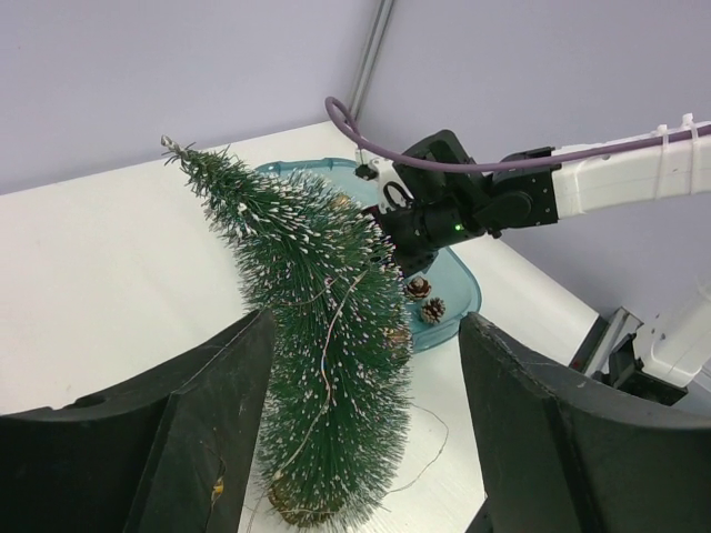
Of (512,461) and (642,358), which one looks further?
(642,358)

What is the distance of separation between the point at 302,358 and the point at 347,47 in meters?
0.866

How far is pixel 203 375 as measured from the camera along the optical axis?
0.089 m

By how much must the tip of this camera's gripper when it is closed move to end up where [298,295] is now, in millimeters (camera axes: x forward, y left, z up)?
(38, 28, 7)

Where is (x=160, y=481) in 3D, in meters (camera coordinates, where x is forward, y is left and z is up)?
(0.070, 0.033, -0.035)

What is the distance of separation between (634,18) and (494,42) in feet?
0.736

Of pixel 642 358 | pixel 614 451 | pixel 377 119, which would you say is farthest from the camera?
pixel 377 119

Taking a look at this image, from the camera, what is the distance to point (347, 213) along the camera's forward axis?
7.04 inches

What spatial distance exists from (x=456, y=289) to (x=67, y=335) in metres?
0.493

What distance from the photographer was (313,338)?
208 mm

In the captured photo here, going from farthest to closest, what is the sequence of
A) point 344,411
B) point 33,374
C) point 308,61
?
point 308,61 > point 33,374 > point 344,411

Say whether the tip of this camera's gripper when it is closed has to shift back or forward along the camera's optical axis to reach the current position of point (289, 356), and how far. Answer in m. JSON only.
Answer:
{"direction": "forward", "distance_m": 0.070}

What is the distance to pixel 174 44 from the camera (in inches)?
25.22

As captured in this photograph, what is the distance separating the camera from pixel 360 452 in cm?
28.4

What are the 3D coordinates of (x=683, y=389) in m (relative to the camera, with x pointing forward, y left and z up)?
(0.486, -0.366, -0.138)

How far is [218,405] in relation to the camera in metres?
0.096

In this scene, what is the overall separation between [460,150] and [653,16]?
0.463 meters

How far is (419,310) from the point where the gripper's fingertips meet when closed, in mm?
512

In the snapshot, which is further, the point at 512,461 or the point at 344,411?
the point at 344,411

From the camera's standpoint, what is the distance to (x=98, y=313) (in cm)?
50.3

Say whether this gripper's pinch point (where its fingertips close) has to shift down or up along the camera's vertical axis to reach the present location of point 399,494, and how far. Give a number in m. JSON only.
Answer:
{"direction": "down", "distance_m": 0.224}

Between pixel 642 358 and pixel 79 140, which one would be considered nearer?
pixel 642 358

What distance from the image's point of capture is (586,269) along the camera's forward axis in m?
0.849

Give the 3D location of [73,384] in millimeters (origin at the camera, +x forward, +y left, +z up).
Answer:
(439, 294, -120)

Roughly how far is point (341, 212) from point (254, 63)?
0.707m

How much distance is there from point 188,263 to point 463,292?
0.387m

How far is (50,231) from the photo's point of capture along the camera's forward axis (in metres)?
0.561
